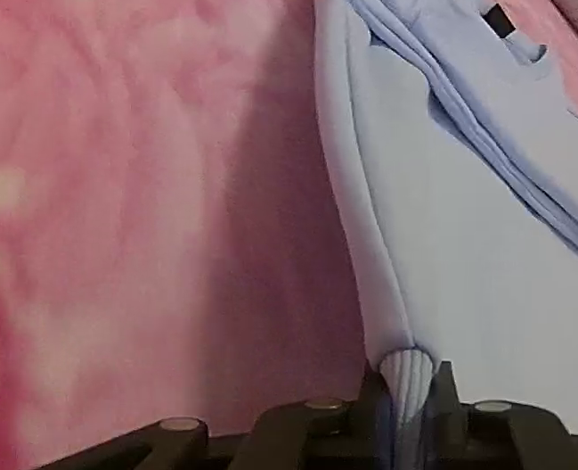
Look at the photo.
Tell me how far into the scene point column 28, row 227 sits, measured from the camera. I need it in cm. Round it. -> roughly 16 cm
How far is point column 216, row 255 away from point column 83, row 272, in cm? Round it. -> roughly 5 cm
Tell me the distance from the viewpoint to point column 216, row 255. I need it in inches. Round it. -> roughly 8 in
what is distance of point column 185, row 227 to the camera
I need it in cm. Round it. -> roughly 20 cm
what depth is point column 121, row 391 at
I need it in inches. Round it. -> roughly 6 in
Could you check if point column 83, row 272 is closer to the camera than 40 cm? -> yes
